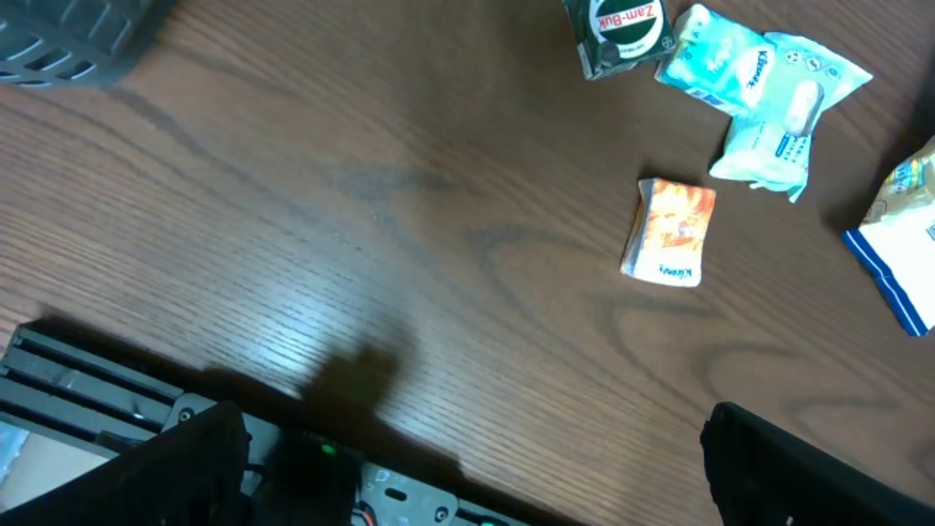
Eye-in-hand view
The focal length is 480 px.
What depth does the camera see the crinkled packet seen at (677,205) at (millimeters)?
333
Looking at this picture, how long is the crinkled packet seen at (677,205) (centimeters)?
7.0
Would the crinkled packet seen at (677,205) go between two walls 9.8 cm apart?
Yes.
